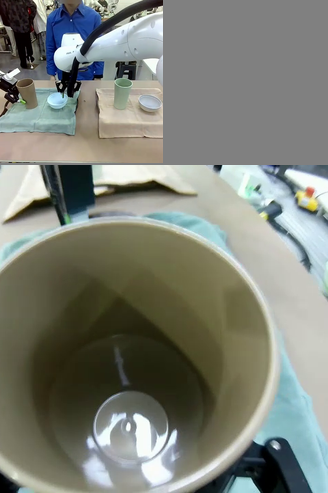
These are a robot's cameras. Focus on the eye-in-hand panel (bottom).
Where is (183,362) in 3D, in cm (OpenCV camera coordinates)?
(1.2, 2.0, 14.7)

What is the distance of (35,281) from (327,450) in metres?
0.284

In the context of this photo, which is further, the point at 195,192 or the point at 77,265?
the point at 195,192

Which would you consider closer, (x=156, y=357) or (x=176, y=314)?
(x=176, y=314)

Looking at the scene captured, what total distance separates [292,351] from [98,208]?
14.66 inches

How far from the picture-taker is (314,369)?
0.246 meters

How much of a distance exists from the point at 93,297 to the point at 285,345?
0.226m

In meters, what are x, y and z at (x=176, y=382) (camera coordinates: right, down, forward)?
(0.008, 0.033, 0.151)

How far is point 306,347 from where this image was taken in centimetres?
26.1

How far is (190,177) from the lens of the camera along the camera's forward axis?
1.616 ft

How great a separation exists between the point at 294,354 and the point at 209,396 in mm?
175

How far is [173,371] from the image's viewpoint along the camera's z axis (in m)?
0.152

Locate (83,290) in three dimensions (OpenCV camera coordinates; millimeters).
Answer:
(-39, -19, 115)

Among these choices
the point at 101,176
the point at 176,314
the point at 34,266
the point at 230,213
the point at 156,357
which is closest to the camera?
the point at 34,266

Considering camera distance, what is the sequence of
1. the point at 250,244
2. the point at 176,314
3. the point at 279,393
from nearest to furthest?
1. the point at 176,314
2. the point at 279,393
3. the point at 250,244

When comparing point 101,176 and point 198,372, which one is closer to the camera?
point 198,372

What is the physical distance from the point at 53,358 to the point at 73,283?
4.3 cm

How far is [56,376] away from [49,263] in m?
0.065

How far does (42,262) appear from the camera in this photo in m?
0.093

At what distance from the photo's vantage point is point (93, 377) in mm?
148

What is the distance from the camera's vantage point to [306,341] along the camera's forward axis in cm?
26.6

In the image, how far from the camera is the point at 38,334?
0.106 m

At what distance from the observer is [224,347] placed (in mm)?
111
